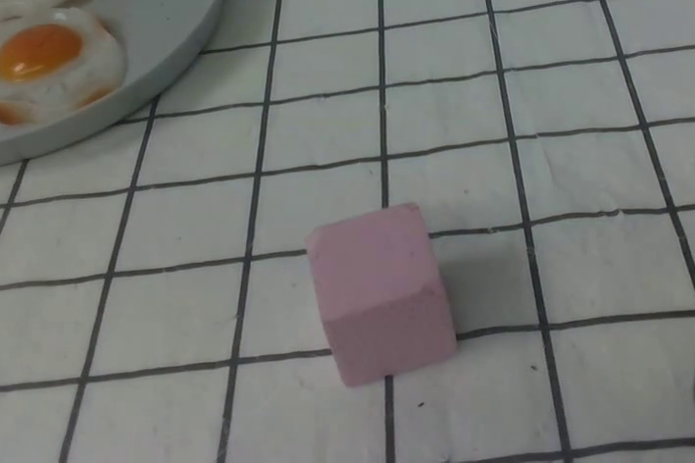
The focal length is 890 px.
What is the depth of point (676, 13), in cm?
36.8
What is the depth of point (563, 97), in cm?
34.1
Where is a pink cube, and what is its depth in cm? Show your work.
Location: (381, 290)
Opposite edges: (357, 216), (402, 373)
Size in pixels = √((402 - 357)² + (373 - 216)²) = 163 px
Actual size ≈ 4.8 cm
Depth = focal length × actual size / size in pixels = 890 × 4.8 / 163 = 26.2 cm
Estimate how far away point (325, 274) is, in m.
0.250
